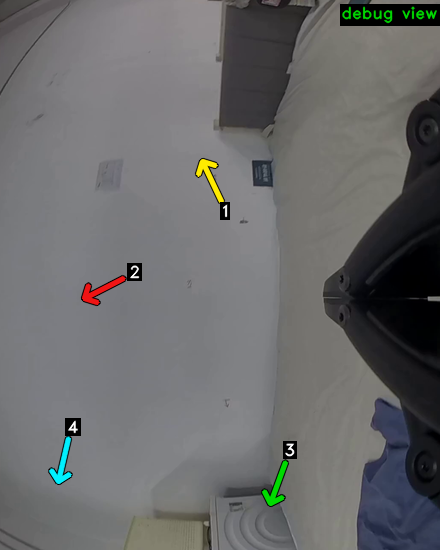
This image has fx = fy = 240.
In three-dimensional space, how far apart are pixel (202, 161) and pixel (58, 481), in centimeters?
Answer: Pixel (202, 161) and pixel (58, 481) sit about 240.6 cm from each other.
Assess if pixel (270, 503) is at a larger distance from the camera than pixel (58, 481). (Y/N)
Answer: N
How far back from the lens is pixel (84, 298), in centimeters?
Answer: The distance between the lens and pixel (84, 298) is 121.4 cm.
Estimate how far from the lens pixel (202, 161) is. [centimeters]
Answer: In camera coordinates, pixel (202, 161) has a depth of 132.2 cm.
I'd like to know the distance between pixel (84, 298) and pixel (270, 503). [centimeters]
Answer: From pixel (84, 298) to pixel (270, 503) it is 156.3 cm.
